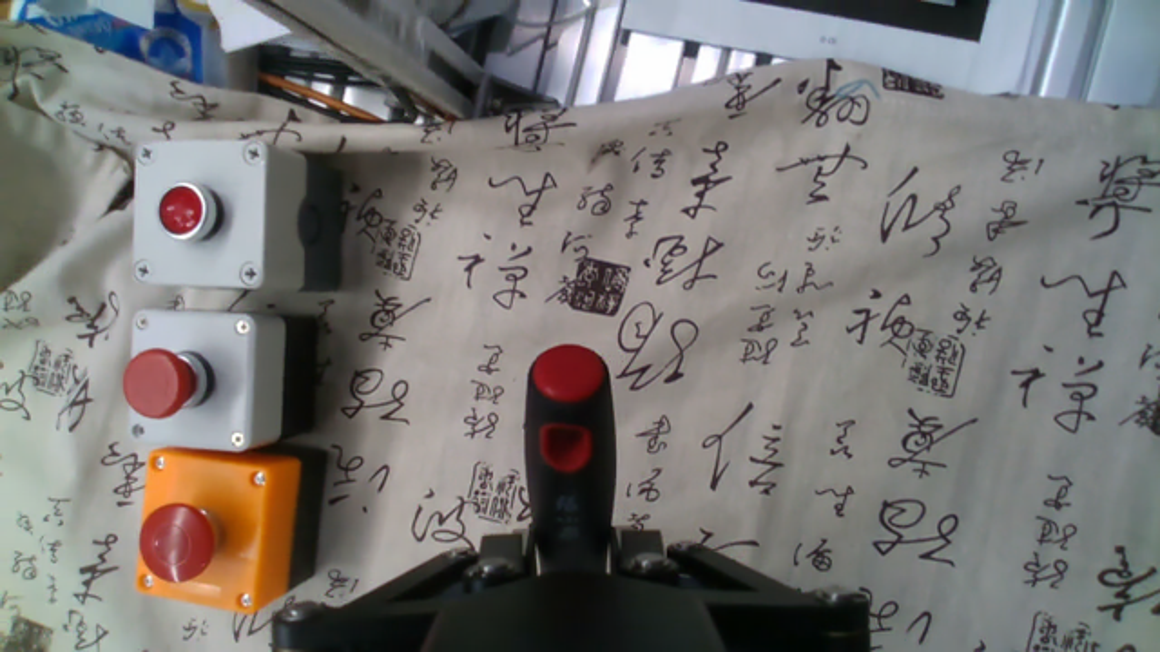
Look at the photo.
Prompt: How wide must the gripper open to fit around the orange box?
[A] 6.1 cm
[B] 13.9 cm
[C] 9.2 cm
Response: C

